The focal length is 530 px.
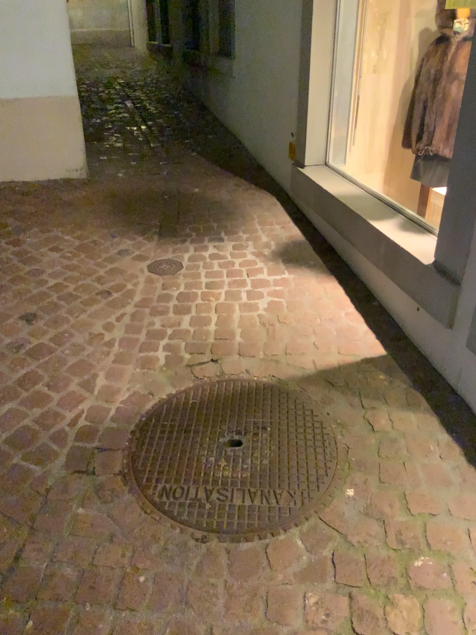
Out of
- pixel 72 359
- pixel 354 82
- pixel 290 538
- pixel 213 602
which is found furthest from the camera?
pixel 354 82

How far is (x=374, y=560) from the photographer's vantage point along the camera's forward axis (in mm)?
1401

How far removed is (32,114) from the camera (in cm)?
363

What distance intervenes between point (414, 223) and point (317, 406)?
3.26 feet

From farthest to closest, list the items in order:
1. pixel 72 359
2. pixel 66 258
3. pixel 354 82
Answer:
pixel 354 82 > pixel 66 258 > pixel 72 359

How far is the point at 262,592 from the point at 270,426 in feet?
1.97

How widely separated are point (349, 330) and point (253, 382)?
0.54 meters

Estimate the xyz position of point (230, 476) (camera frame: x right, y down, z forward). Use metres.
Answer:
(-0.02, 0.52, 1.66)

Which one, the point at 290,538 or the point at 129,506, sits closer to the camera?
the point at 290,538

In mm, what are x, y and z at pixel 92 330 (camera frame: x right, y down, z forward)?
(-643, 85, 2332)

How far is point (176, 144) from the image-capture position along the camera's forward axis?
4871mm

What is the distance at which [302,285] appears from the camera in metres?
2.67

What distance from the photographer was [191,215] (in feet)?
11.3

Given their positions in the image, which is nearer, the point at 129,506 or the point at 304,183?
the point at 129,506

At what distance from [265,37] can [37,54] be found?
5.30 feet

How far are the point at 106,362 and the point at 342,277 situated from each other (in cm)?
128

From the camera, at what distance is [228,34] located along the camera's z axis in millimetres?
4867

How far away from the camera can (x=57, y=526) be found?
1510mm

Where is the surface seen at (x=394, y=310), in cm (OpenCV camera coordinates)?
(70, 0, 236)

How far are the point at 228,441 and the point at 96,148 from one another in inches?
141

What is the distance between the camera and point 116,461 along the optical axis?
5.67ft

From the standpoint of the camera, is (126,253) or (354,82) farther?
(354,82)

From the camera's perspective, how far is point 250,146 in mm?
4488
